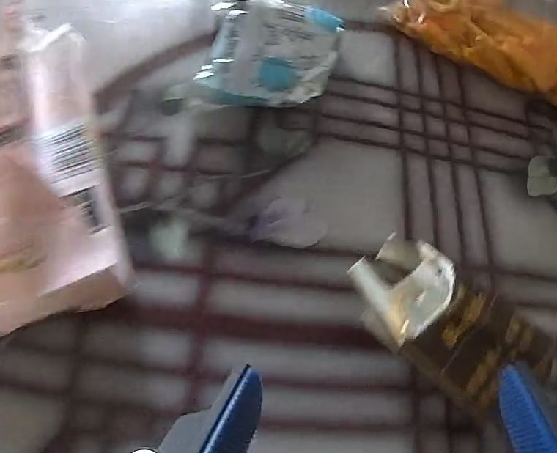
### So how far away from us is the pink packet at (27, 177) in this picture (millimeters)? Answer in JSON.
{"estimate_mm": 151}

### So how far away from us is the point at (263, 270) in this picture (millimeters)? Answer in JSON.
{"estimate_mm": 188}

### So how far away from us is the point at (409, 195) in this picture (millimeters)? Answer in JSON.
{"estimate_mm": 215}

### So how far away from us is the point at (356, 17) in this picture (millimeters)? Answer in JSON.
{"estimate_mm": 283}

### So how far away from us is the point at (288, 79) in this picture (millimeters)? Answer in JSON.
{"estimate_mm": 222}

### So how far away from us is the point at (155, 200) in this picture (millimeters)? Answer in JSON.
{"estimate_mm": 198}

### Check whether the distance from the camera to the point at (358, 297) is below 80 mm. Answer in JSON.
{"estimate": false}

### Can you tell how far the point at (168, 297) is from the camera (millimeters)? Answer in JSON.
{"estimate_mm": 178}

